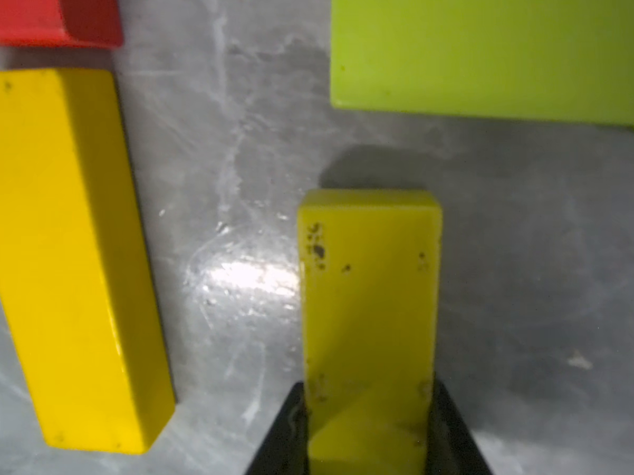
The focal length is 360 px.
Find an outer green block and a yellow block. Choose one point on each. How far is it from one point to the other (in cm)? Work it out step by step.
Outer green block: pixel (498, 14), depth ≈ 5.8 cm
Yellow block: pixel (34, 124), depth ≈ 7.2 cm
Difference across the image ≈ 9.0 cm
Depth difference = 7.2 - 5.8 = 1.4 cm
Straight-line distance = sqrt(difference across the image^2 + depth difference^2) = sqrt(9.0^2 + 1.4^2) = 9.1 cm
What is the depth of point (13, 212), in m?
0.079
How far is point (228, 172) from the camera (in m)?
0.087
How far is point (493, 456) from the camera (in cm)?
9.9
